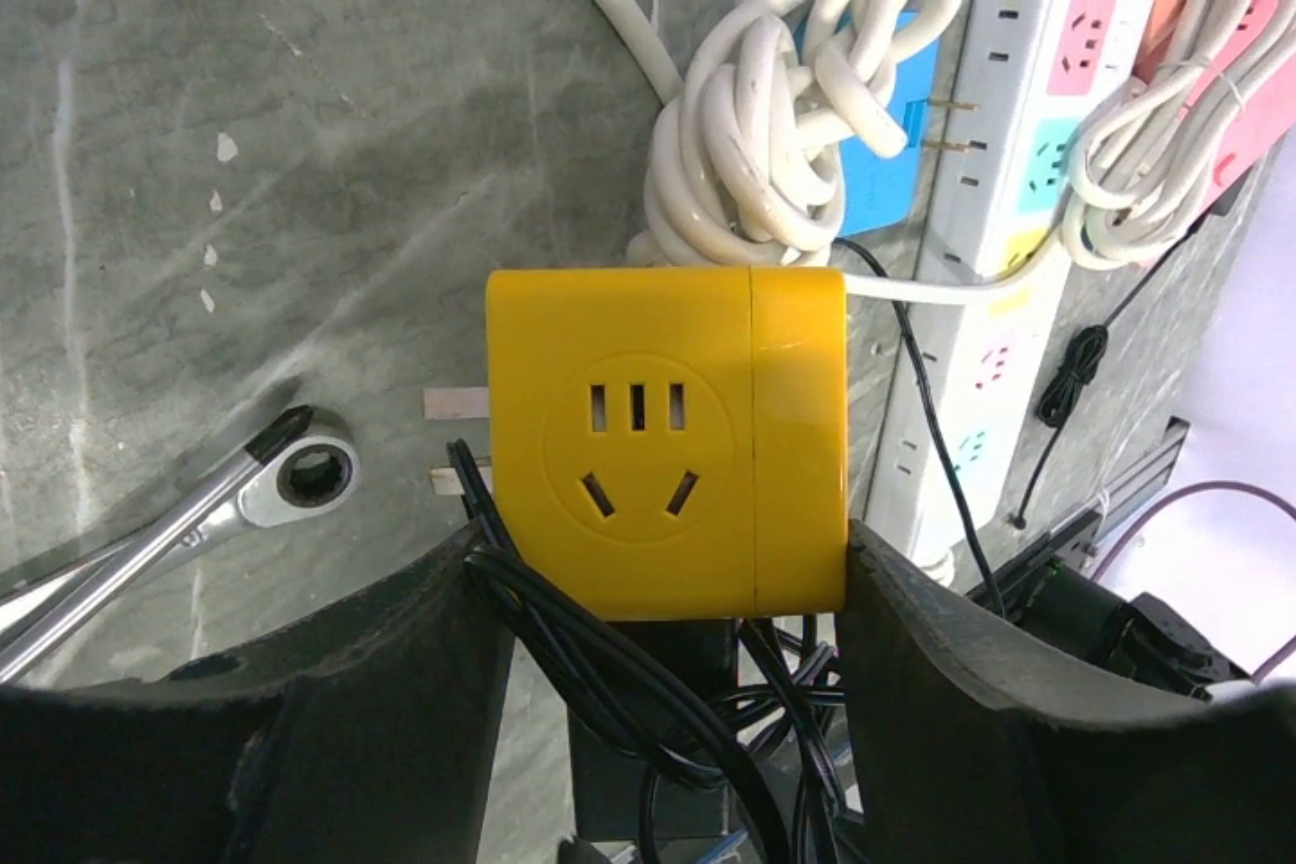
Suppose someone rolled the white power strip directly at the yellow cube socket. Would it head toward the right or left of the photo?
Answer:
Left
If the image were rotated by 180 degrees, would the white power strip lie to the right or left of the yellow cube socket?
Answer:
Left
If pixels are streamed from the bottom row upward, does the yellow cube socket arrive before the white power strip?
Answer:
Yes
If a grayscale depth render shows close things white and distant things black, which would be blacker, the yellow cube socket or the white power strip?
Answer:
The white power strip
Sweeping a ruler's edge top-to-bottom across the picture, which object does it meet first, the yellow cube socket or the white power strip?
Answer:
The white power strip
